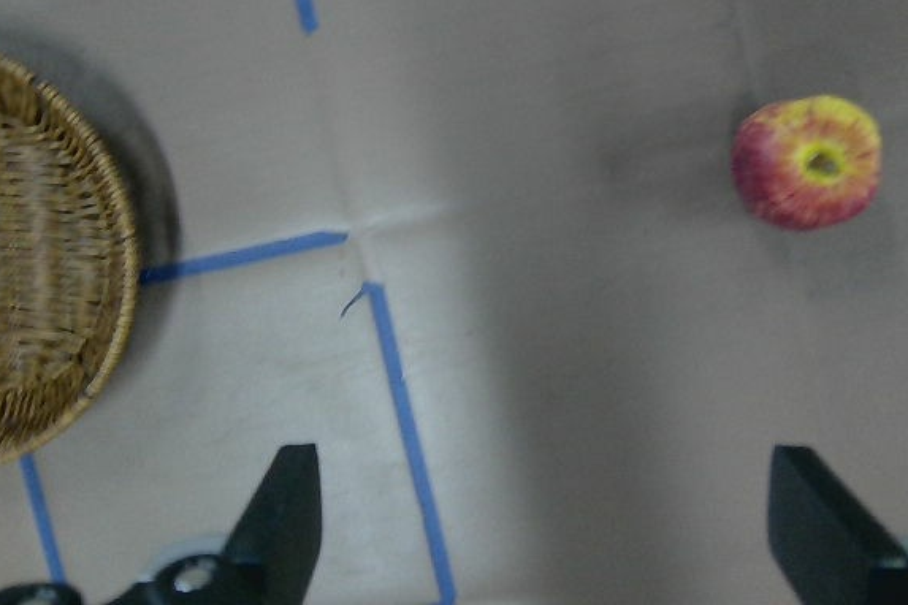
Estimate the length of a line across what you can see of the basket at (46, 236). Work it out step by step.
Physical size ≈ 19.6 cm
Edge pixels: (48, 84), (48, 439)
Size in pixels = 439 − 84 = 355 px
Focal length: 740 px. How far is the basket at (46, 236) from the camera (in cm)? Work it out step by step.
Distance = focal length × physical size / size in pixels = 740 × 19.6 / 355 = 40.9 cm
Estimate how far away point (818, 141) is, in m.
0.35
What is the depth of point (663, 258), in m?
0.42
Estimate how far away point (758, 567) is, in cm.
43.3
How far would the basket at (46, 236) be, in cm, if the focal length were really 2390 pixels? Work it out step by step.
Distance = focal length × physical size / size in pixels = 2390 × 19.6 / 355 = 132.0 cm
